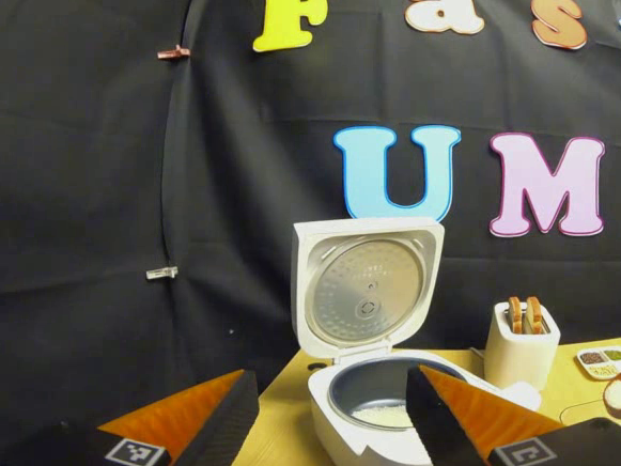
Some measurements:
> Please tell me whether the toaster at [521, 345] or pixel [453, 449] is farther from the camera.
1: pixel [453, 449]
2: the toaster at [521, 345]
2
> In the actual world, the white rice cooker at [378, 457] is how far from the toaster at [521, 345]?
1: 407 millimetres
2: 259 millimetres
1
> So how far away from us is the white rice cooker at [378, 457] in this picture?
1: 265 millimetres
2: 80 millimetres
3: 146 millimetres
1
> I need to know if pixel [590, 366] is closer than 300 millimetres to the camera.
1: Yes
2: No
2
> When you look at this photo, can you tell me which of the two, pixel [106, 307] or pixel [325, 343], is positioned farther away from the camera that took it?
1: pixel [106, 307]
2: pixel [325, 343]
1
